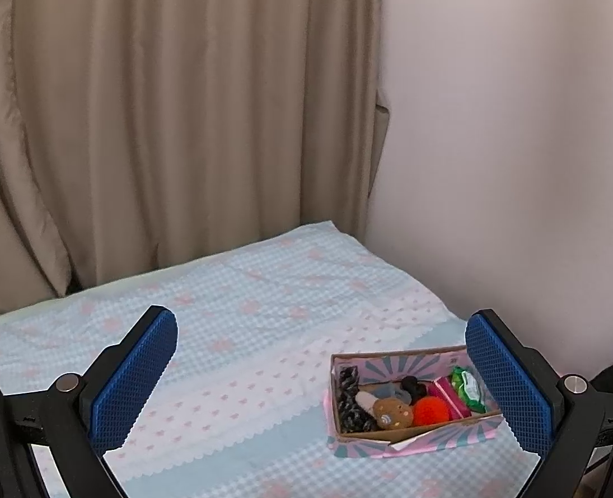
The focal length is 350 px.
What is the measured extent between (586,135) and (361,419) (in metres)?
0.739

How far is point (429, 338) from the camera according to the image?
75.6 centimetres

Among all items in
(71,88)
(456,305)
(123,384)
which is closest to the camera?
(123,384)

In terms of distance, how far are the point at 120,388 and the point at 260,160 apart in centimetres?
98.1

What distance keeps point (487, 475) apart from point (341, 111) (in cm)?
107.4

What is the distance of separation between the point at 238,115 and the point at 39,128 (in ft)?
1.813

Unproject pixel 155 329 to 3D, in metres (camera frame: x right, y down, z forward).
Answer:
(-0.047, 0.026, 0.099)

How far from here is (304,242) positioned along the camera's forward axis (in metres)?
1.022

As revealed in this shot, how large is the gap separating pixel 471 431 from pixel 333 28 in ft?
3.564

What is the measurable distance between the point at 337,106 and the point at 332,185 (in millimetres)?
287

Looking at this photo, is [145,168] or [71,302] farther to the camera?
[145,168]

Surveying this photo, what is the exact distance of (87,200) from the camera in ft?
2.645

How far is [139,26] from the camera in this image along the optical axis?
0.646m

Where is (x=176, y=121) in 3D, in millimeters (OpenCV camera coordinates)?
(-339, -321, 803)

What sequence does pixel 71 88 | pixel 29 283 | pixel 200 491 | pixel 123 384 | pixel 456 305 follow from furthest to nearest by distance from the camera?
pixel 456 305
pixel 29 283
pixel 71 88
pixel 200 491
pixel 123 384

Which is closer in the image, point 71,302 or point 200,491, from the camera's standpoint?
point 200,491

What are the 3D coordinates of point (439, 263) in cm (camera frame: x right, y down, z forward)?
(41.4, 5.0, 102.6)

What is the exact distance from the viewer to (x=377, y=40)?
3.016 ft

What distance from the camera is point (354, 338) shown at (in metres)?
0.770

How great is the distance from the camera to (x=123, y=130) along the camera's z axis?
0.737m

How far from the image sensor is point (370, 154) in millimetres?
1101

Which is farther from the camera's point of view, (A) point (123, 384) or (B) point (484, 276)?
(B) point (484, 276)

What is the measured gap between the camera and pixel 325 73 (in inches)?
38.19
